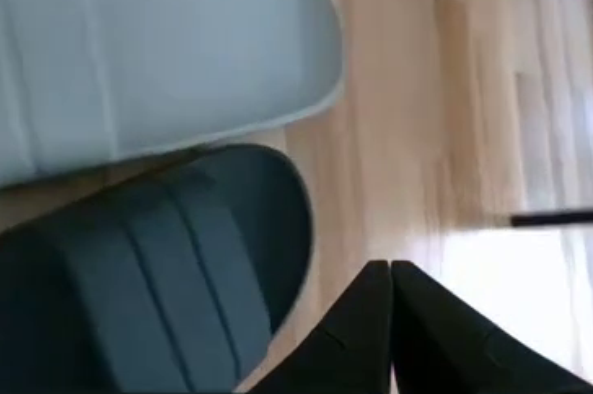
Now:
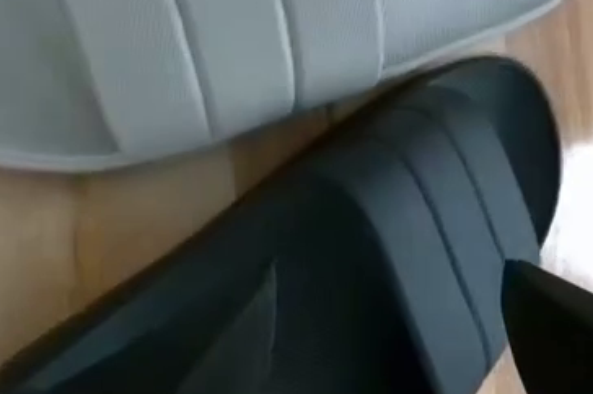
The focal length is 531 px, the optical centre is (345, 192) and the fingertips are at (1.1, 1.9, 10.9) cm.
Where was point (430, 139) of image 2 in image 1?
[160, 208]
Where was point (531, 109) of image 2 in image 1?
[286, 193]
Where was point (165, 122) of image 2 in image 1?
out of view
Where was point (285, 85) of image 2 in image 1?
[18, 151]
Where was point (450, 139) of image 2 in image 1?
[180, 210]
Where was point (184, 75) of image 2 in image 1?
out of view
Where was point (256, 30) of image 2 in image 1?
out of view
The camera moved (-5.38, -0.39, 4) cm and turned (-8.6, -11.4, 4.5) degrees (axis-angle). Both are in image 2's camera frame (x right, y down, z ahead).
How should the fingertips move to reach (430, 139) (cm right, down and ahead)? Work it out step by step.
In image 1: (160, 208)
Lens distortion: small
Corrected for the turn = (160, 208) rotated by (8.6, 11.4, -4.5) degrees = (270, 139)
Shift in x = 270 − 430 = -160 px
Pixels from centre = 270 − 345 = -75 px
Depth = (focal length × move right − pixels from centre × move ahead) ÷ shift = (531 × (-5.38) − (-75) × 4) ÷ (-160) = (-2856.78 − (-300)) ÷ (-160) = -2556.78 ÷ (-160) = 16.0 cm
Right of the camera = (x − centre x) × depth ÷ focal length = (430 − 345) × 16.0 ÷ 531 = 2.6 cm
Down from the camera = (y − centre y) × depth ÷ focal length = (139 − 192) × 16.0 ÷ 531 = -1.6 cm
From the fingertips = (right, down, depth) − fingertips = (2.6, -1.6, 16.0) − (1.1, 1.9, 10.9) = (1.5, -3.5, 5.1) cm
Between the fingers? no
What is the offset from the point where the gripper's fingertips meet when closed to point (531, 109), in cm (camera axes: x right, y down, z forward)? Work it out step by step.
In image 1: (286, 193)
Lens distortion: small
Corrected for the turn = (286, 193) rotated by (8.6, 11.4, -4.5) degrees = (389, 113)
Shift in x = 389 − 531 = -142 px
Pixels from centre = 389 − 345 = 44 px
Depth = (focal length × move right − pixels from centre × move ahead) ÷ shift = (531 × (-5.38) − 44 × 4) ÷ (-142) = (-2856.78 − 176) ÷ (-142) = -3032.78 ÷ (-142) = 21.4 cm
Right of the camera = (x − centre x) × depth ÷ focal length = (531 − 345) × 21.4 ÷ 531 = 7.5 cm
Down from the camera = (y − centre y) × depth ÷ focal length = (109 − 192) × 21.4 ÷ 531 = -3.3 cm
From the fingertips = (right, down, depth) − fingertips = (7.5, -3.3, 21.4) − (1.1, 1.9, 10.9) = (6.4, -5.2, 10.5) cm
Between the fingers? no
